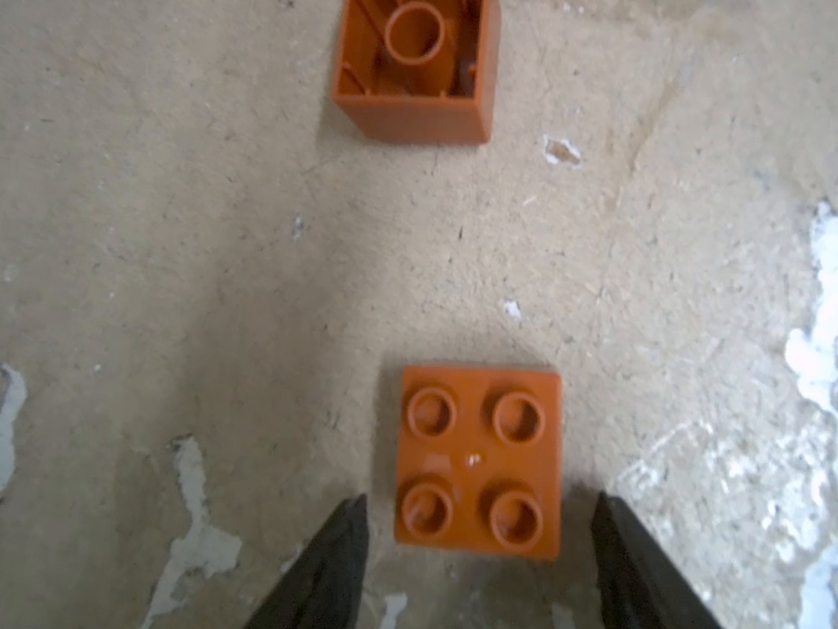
* **wrist-cam TCP alignment to the loose stud-up orange brick at (x=480, y=461) (centimeters; count right and up as positive):** -0.1, 2.0
* **measured depth of the loose stud-up orange brick at (x=480, y=461) (centimeters):** 8.4
